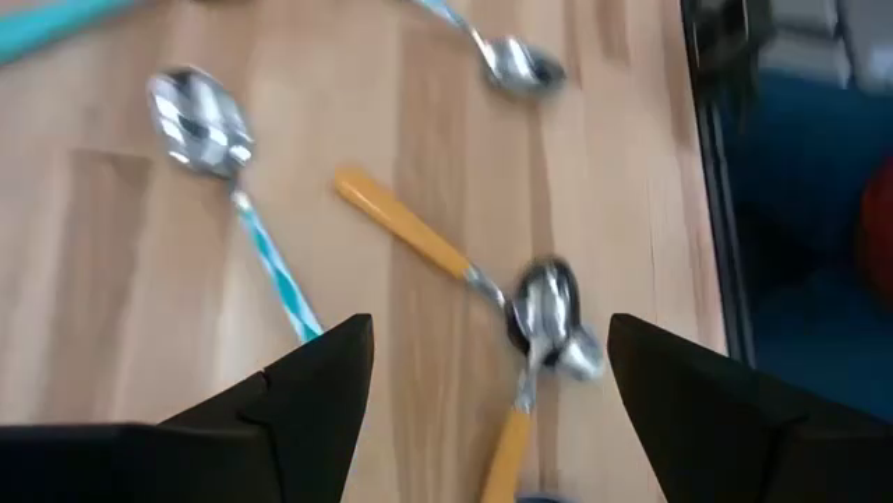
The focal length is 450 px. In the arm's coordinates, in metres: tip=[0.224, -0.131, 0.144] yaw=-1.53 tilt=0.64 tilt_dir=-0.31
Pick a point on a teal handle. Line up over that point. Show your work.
Teal handle: at (302, 319)
Going straight down, the gripper lands at: (401, 355)
Error right in the picture ≈ -0.055 m
Error up in the picture ≈ 0.018 m
Picture right, in the arm's axes = (cos(yaw), sin(yaw)) = (cos(-1.53), sin(-1.53)) = (0.041, -0.999)
Picture up, in the arm's axes = (-sin(yaw), cos(yaw)) = (0.999, 0.041)
Move = error right × picture right + error up × picture up = -0.055 × (0.041, -0.999) + 0.018 × (0.999, 0.041) = (0.016, 0.056) m
Goal = tip + move = (0.224, -0.131) + (0.016, 0.056) = (0.240, -0.075) m
Length of the move = √(0.016² + 0.056²) = 0.058 m
Lined up before the move (within 0.02 m)? 0.058 ≥ 0.02, so no
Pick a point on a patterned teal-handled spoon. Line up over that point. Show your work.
Patterned teal-handled spoon: at (197, 113)
Going straight down, the gripper lands at: (401, 355)
Error right in the picture ≈ -0.116 m
Error up in the picture ≈ 0.125 m
Picture right, in the arm's axes = (cos(yaw), sin(yaw)) = (cos(-1.53), sin(-1.53)) = (0.041, -0.999)
Picture up, in the arm's axes = (-sin(yaw), cos(yaw)) = (0.999, 0.041)
Move = error right × picture right + error up × picture up = -0.116 × (0.041, -0.999) + 0.125 × (0.999, 0.041) = (0.120, 0.121) m
Goal = tip + move = (0.224, -0.131) + (0.120, 0.121) = (0.344, -0.010) m
Length of the move = √(0.120² + 0.121²) = 0.170 m
Lined up before the move (within 0.02 m)? 0.170 ≥ 0.02, so no
